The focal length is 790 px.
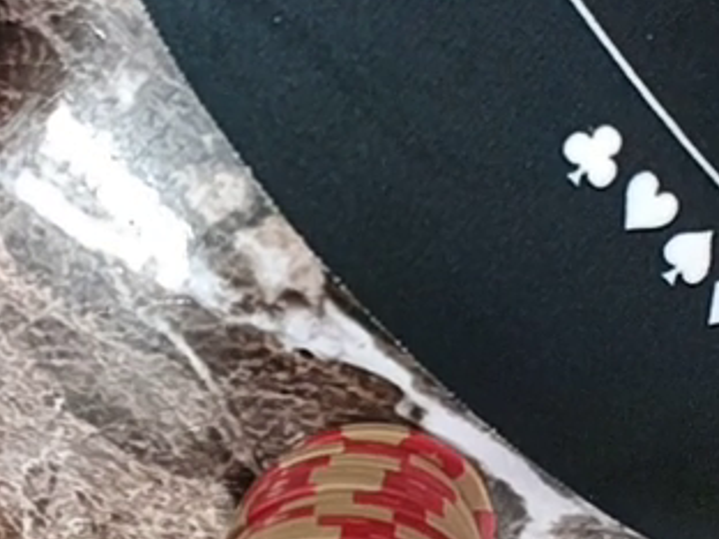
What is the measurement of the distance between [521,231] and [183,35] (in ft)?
0.180

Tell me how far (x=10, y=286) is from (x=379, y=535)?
69mm

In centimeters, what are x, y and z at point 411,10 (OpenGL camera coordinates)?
(0.7, 3.5, -10.2)

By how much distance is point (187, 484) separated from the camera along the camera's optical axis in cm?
12.6

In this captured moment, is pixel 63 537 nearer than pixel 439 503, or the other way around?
pixel 439 503

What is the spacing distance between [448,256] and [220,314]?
0.115 ft

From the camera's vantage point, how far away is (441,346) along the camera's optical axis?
11.6 cm

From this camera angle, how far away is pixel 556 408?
0.118m

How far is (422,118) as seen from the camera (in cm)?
10.6

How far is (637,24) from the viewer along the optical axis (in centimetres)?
10.2

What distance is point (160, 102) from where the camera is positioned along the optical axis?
4.28 inches

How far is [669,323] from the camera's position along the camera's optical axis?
114mm

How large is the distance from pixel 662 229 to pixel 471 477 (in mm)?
48

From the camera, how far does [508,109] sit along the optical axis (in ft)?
0.347

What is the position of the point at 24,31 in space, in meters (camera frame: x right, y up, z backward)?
(-0.050, 0.035, -0.106)

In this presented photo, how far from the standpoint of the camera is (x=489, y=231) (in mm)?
111

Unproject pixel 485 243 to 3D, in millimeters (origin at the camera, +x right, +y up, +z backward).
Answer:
(18, 4, -111)

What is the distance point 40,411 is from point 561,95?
3.78 inches

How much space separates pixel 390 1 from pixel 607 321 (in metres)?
0.056
